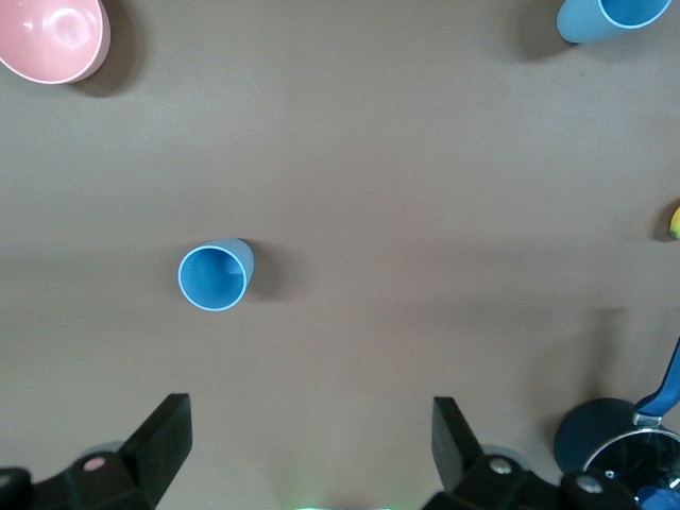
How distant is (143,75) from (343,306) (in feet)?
1.316

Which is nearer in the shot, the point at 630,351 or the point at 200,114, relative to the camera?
the point at 200,114

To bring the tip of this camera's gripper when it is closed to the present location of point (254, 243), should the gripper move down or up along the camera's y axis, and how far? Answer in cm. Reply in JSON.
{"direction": "up", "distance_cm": 7.7}

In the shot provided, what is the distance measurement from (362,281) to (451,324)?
14.6cm

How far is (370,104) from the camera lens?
0.528 meters

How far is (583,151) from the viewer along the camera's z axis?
21.43 inches

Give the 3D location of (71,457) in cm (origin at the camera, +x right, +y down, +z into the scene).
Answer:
(-43.3, 32.1, 65.1)

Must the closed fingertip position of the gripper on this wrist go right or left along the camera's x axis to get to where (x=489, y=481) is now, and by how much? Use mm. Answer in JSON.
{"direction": "right", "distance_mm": 46}

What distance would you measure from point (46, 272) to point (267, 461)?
0.436 meters

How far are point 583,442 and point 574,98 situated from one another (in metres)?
0.475

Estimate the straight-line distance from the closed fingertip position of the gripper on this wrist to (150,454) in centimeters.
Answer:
6.4

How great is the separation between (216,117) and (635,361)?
2.310ft

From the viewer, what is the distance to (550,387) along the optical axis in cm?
62.8

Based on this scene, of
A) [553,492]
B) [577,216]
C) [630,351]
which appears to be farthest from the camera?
[630,351]

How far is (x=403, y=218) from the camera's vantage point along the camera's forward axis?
564 millimetres

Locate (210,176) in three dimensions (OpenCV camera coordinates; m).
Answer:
(-0.176, -0.107, 0.548)

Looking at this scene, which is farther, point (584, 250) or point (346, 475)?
point (346, 475)

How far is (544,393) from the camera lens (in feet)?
2.070

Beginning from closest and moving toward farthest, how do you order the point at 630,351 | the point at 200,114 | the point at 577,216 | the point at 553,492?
1. the point at 553,492
2. the point at 200,114
3. the point at 577,216
4. the point at 630,351

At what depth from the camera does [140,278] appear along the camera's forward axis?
58.1 centimetres

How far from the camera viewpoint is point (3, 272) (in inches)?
22.72

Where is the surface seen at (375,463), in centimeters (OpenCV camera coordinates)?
(5.3, 33.4, 65.9)

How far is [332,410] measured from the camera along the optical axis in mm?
635

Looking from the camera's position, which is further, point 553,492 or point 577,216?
point 577,216

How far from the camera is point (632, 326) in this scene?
606 mm

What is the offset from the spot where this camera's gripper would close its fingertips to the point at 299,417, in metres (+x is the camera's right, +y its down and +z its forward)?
(-0.057, 0.189, 0.473)

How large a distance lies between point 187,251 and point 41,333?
0.846 feet
